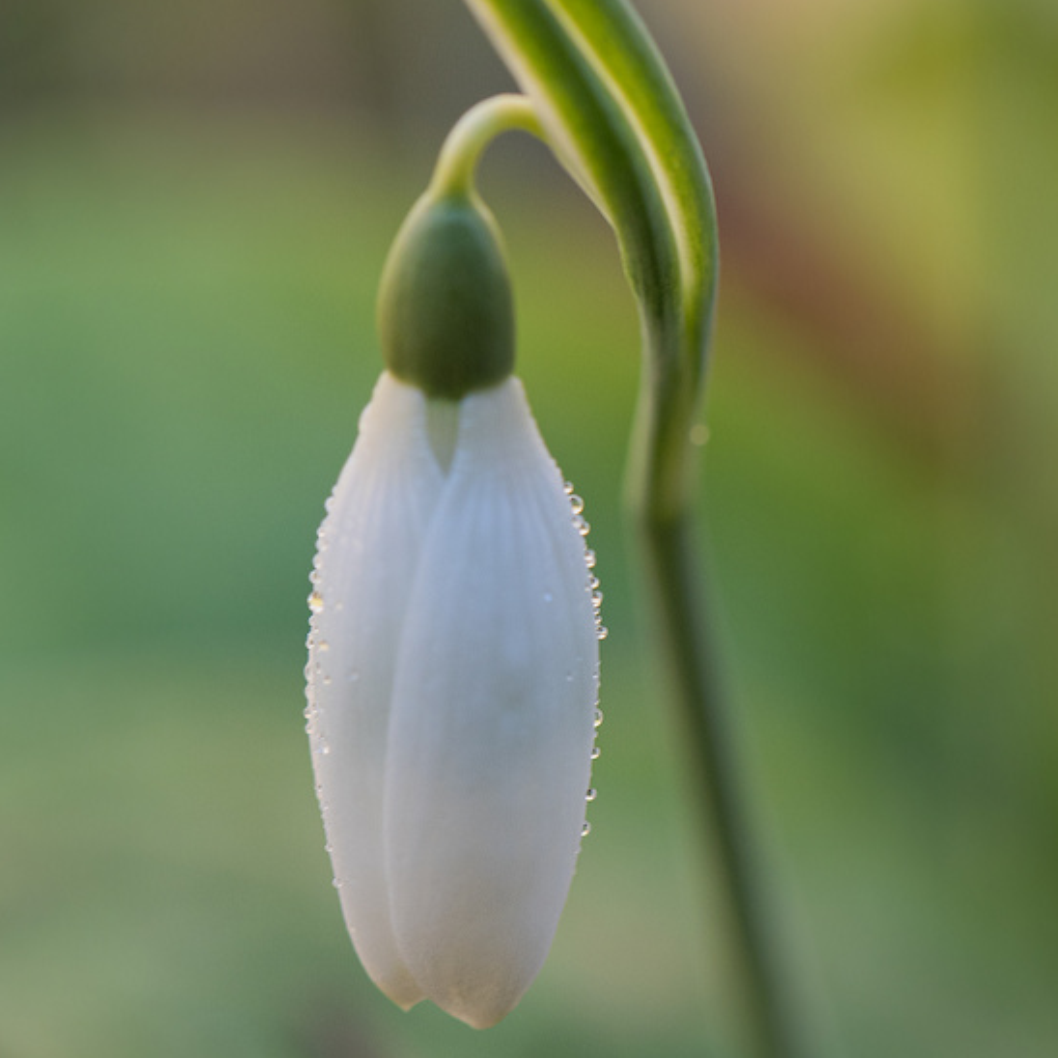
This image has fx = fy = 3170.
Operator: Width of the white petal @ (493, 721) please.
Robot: Roughly 0.7 cm.
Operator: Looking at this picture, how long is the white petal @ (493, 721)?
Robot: Roughly 2.3 cm.
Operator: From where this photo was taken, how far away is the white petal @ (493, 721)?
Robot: Roughly 11.0 cm.
